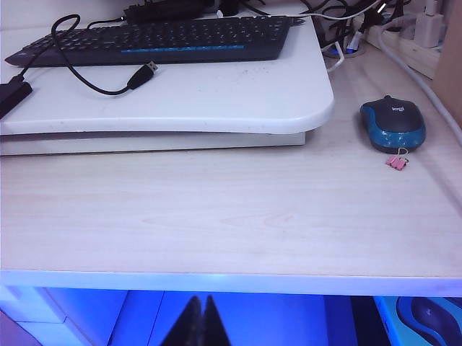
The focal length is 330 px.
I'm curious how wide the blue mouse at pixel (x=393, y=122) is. About 5.7 centimeters, judging by the image.
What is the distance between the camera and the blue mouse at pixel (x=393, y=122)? Looks like 34.1 centimeters.
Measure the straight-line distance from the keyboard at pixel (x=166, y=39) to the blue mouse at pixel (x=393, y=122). Around 33.3 centimeters, point to point.
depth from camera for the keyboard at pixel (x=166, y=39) Maybe 48.4 centimeters.
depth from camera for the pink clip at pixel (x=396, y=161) Depth: 33.2 centimeters.
